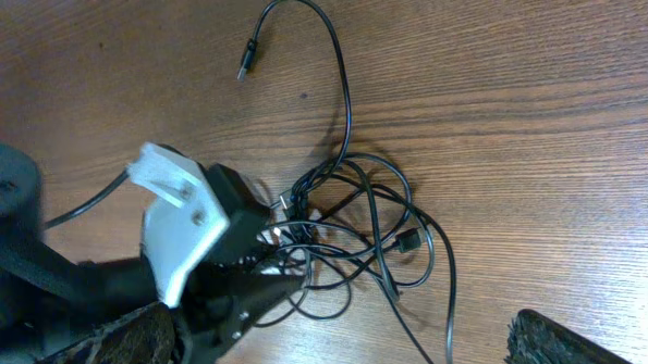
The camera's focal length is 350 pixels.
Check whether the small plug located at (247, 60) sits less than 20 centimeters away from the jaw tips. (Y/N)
N

